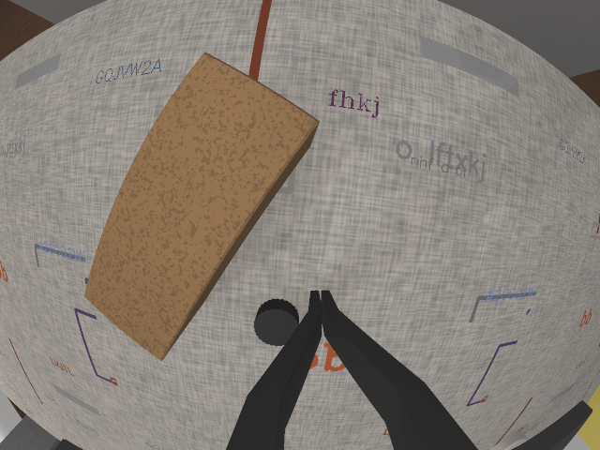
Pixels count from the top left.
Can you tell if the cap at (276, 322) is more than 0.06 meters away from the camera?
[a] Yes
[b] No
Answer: a
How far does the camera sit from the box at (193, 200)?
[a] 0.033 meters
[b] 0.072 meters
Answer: b
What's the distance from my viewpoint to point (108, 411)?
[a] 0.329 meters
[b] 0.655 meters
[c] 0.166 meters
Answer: c
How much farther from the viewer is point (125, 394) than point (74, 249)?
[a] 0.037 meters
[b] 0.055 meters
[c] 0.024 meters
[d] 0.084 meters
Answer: c
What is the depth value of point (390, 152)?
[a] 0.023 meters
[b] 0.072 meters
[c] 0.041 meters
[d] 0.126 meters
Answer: d
